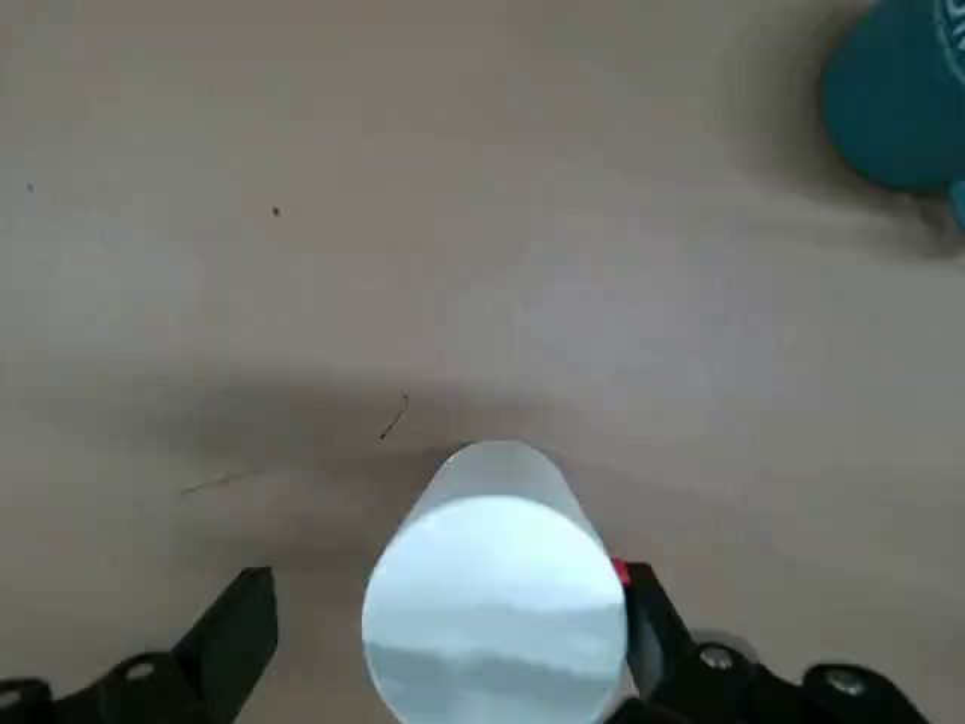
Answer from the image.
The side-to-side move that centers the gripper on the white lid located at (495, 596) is 11mm to the right.
